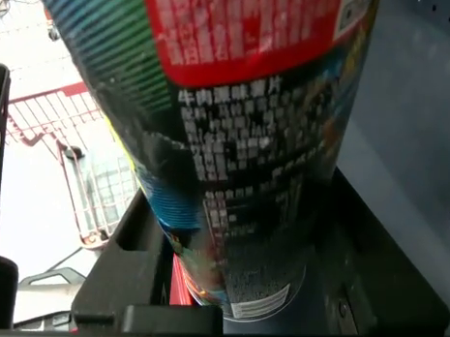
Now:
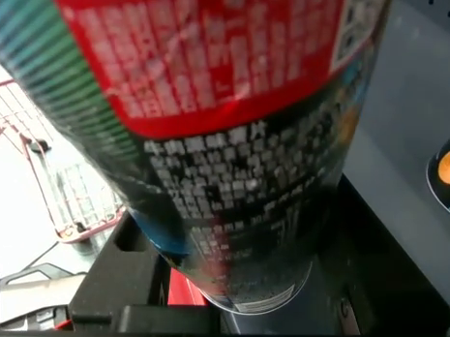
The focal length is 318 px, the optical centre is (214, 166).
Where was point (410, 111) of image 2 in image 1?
[439, 147]
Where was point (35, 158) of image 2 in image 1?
[68, 164]
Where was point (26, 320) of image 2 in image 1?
[43, 321]
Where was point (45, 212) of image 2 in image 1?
[71, 218]
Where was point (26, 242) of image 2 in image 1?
[52, 245]
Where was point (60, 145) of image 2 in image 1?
[92, 154]
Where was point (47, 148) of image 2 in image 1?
[81, 156]
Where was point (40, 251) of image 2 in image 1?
[63, 255]
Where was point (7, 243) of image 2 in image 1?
[34, 244]
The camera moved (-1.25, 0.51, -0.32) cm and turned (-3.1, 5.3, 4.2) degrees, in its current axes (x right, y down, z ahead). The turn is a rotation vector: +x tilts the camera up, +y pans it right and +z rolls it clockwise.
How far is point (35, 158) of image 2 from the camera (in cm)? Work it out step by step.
Same point in image 1: (68, 164)
Lens distortion: small
Corrected for the turn = (68, 164) rotated by (3.1, -5.3, -4.2) degrees = (30, 159)
Shift in x = 30 − 35 = -5 px, too small to triangulate
Depth by eye ≈ 123.3 cm
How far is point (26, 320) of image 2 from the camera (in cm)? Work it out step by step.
Same point in image 1: (43, 321)
Lens distortion: small
Corrected for the turn = (43, 321) rotated by (3.1, -5.3, -4.2) degrees = (20, 321)
Shift in x = 20 − 26 = -6 px, too small to triangulate
Depth by eye ≈ 78.7 cm
